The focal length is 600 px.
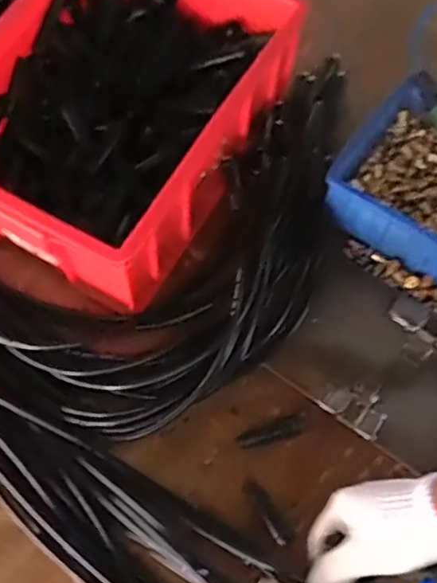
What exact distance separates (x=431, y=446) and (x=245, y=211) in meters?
0.342

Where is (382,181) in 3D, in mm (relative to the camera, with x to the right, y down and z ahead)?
(200, -131, 782)

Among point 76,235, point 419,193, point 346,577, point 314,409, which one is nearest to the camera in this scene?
point 346,577

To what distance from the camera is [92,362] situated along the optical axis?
0.667m

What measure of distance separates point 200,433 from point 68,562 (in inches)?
7.68

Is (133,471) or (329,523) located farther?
(133,471)

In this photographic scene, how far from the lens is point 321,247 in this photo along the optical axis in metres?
0.761

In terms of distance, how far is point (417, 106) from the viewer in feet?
2.601

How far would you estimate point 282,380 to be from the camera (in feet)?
2.207

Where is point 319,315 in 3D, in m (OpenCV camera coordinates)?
(0.118, 0.031, 0.720)

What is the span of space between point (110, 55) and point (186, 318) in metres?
0.374

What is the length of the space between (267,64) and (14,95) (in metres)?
0.305

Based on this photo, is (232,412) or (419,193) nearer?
(232,412)

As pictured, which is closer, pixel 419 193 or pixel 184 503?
pixel 184 503

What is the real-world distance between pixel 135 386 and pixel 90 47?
0.451 metres

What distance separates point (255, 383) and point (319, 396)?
0.246ft

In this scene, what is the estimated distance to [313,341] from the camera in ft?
2.269

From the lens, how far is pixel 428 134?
78.8 centimetres

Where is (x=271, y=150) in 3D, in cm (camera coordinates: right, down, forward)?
(6.2, -16.9, 77.2)

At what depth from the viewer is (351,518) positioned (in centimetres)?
47.7

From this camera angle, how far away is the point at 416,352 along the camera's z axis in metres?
0.696

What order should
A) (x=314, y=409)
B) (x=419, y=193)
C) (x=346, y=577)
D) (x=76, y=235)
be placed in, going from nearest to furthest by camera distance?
(x=346, y=577), (x=76, y=235), (x=314, y=409), (x=419, y=193)

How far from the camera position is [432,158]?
2.546 ft
